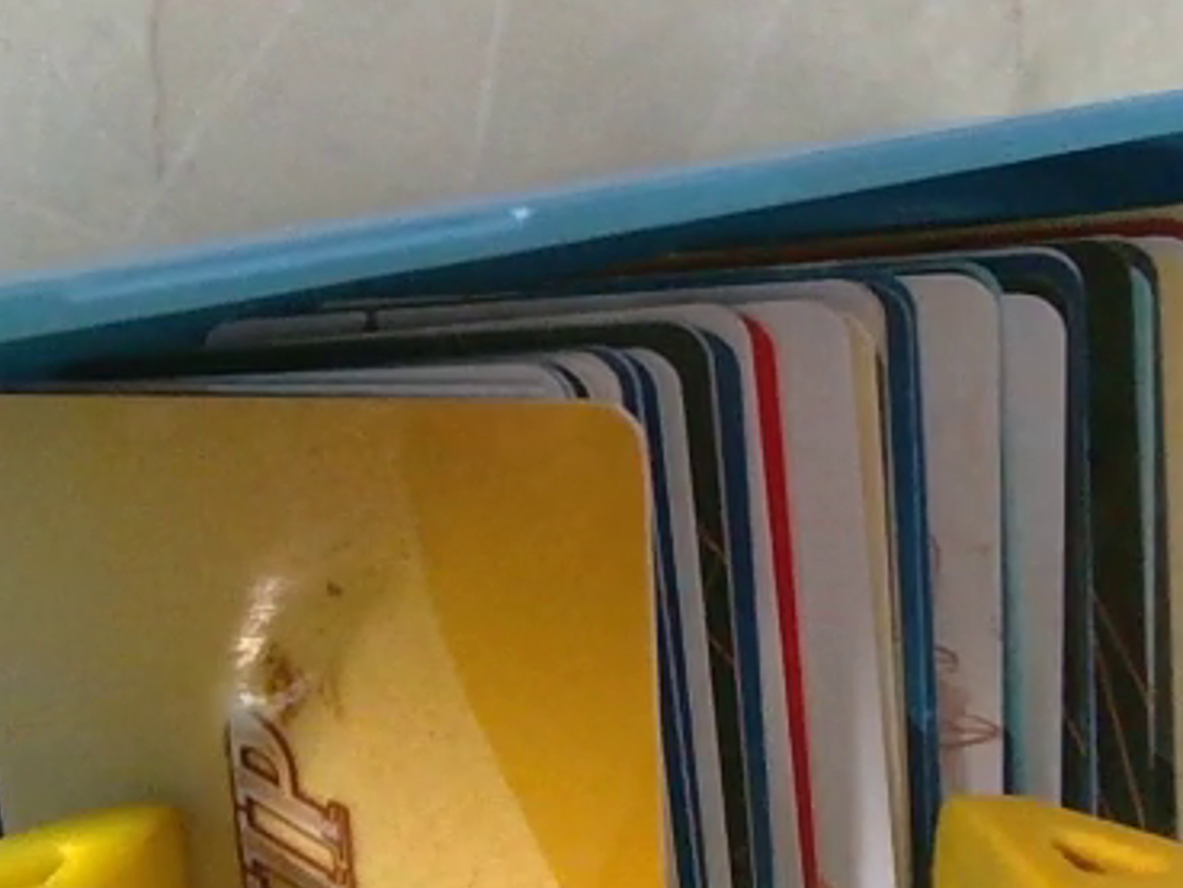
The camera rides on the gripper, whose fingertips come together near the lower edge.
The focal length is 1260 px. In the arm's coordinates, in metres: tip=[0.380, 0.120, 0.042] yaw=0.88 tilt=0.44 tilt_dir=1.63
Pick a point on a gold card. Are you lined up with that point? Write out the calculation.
Gold card: pixel (335, 687)
Going straight down, the gripper lands at: (560, 877)
Offset right in the image ≈ -0.017 m
Offset up in the image ≈ 0.017 m
Image right, in the arm's axes = (cos(yaw), sin(yaw)) = (cos(0.88), sin(0.88)) = (0.637, 0.771)
Image up, in the arm's axes = (-sin(yaw), cos(yaw)) = (-0.771, 0.637)
Move = offset right × image right + offset up × image up = -0.017 × (0.637, 0.771) + 0.017 × (-0.771, 0.637) = (-0.024, -0.002) m
Goal = tip + move = (0.380, 0.120) + (-0.024, -0.002) = (0.356, 0.118) m
Distance to move = √((-0.024)² + (-0.002)²) = 0.024 m
Lined up (within 0.02 m)? 0.024 ≥ 0.02, so no
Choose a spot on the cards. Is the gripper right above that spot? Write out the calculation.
Cards: pixel (815, 594)
Going straight down, the gripper lands at: (560, 877)
Offset right in the image ≈ 0.016 m
Offset up in the image ≈ 0.022 m
Image right, in the arm's axes = (cos(yaw), sin(yaw)) = (cos(0.88), sin(0.88)) = (0.637, 0.771)
Image up, in the arm's axes = (-sin(yaw), cos(yaw)) = (-0.771, 0.637)
Move = offset right × image right + offset up × image up = 0.016 × (0.637, 0.771) + 0.022 × (-0.771, 0.637) = (-0.007, 0.026) m
Goal = tip + move = (0.380, 0.120) + (-0.007, 0.026) = (0.373, 0.146) m
Distance to move = √((-0.007)² + 0.026²) = 0.027 m
Lined up (within 0.02 m)? 0.027 ≥ 0.02, so no
